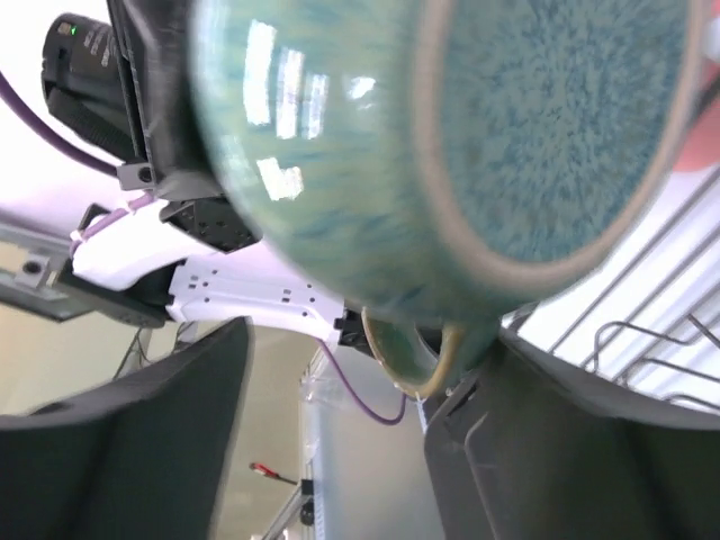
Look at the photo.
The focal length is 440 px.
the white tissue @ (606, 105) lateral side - not found
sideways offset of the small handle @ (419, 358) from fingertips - right 1.9 centimetres
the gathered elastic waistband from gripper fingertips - gathered elastic waistband not visible
